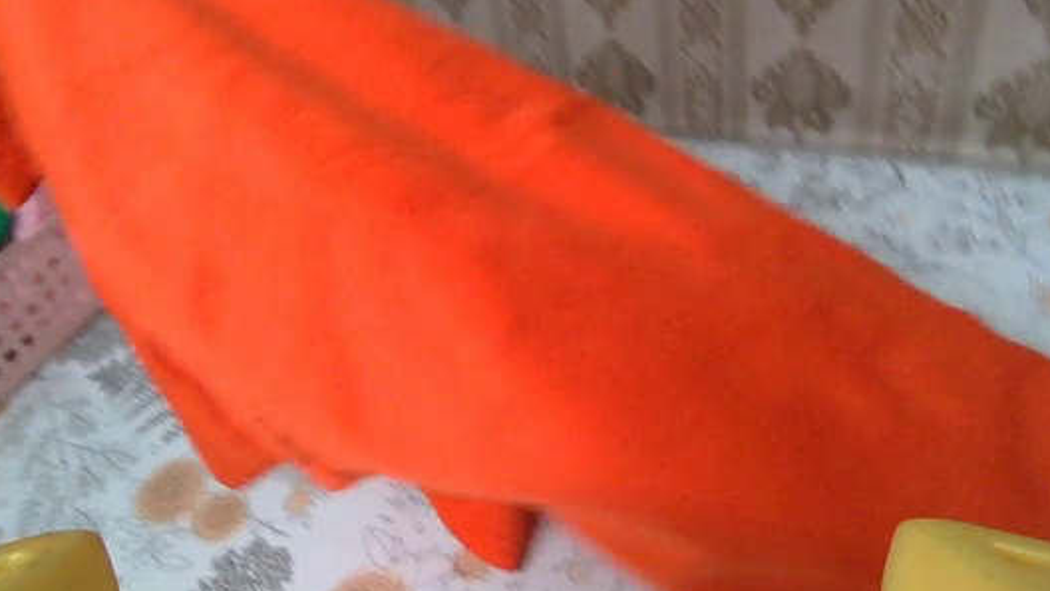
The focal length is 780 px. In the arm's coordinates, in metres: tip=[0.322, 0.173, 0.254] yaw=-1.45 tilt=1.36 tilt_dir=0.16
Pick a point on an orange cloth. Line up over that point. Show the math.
Orange cloth: at (474, 321)
Where the gripper would land: below the image
Gap right in the image: about -0.016 m
Gap up in the image: about 0.107 m
Image right, in the arm's axes = (cos(yaw), sin(yaw)) = (cos(-1.45), sin(-1.45)) = (0.121, -0.993)
Image up, in the arm's axes = (-sin(yaw), cos(yaw)) = (0.993, 0.121)
Move = gap right * image right + gap up * image up = -0.016 * (0.121, -0.993) + 0.107 * (0.993, 0.121) = (0.104, 0.029) m
Target = tip + move = (0.322, 0.173) + (0.104, 0.029) = (0.426, 0.202) m
Distance to move = sqrt(0.104^2 + 0.029^2) = 0.108 m
Lined up to begin with (within 0.02 m)? 0.108 >= 0.02, so no
